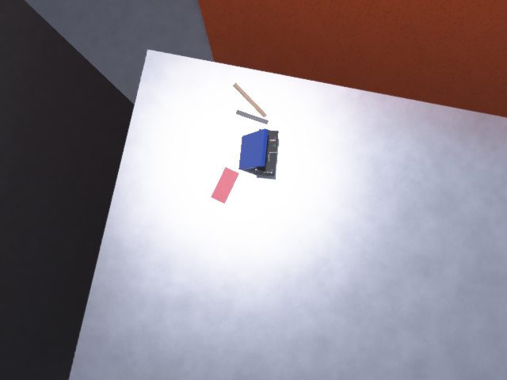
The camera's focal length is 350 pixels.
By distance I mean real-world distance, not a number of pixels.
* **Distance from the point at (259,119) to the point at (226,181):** 152 millimetres
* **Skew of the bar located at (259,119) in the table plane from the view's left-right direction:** 20°
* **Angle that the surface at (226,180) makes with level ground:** 0°
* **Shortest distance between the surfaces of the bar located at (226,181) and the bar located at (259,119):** 117 millimetres
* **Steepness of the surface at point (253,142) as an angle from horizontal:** 58°
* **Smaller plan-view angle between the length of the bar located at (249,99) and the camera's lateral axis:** 47°
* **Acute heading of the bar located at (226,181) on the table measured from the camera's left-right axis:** 65°
